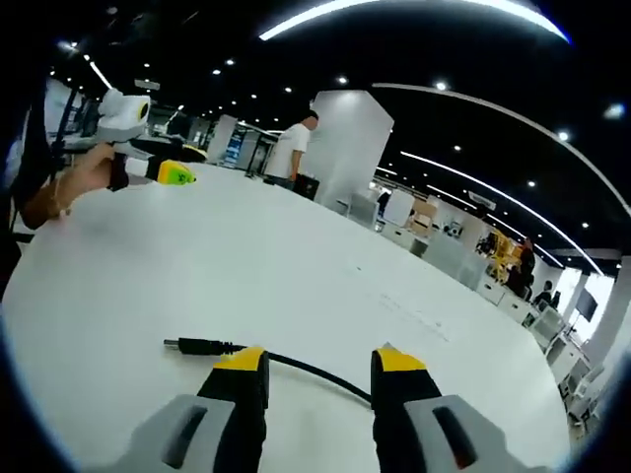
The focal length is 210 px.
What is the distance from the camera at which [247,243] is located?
1.184 ft

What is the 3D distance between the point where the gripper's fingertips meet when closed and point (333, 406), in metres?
0.069

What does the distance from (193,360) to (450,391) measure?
10.65 inches

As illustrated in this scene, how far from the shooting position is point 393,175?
5.252 metres

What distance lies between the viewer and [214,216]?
1.397 ft

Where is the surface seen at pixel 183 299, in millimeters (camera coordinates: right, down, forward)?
(-136, 49, 175)

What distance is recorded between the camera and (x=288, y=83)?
3.170 meters

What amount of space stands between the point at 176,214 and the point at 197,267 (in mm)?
207

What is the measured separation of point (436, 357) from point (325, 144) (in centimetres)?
306.4

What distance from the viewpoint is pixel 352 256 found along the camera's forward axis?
1.714 ft

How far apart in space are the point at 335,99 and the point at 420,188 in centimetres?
357.2

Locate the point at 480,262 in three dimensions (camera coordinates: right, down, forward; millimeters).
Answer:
(1064, 77, 1065)

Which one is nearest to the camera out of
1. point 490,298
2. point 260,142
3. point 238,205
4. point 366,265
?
point 366,265

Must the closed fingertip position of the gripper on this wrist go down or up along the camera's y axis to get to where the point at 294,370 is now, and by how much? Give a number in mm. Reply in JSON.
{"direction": "down", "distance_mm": 46}

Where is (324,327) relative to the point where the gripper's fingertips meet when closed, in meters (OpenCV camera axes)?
(-0.004, 0.033, 0.100)

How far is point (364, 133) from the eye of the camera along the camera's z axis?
274.6 cm

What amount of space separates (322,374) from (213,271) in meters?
0.183

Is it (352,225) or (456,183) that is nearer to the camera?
(352,225)

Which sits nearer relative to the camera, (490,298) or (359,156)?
(490,298)

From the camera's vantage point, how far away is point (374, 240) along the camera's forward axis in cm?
85.5

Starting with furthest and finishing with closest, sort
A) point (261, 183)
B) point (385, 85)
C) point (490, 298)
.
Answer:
point (385, 85)
point (490, 298)
point (261, 183)

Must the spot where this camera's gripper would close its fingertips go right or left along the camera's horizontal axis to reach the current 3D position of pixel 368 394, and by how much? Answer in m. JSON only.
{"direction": "right", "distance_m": 0.030}

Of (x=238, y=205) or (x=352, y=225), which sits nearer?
(x=238, y=205)

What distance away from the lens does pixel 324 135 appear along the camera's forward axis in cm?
278.3

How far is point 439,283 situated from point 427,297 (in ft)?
0.741

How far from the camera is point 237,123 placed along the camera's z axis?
4819 millimetres

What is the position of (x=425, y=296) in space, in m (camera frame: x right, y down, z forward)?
(0.256, 0.109, 0.446)
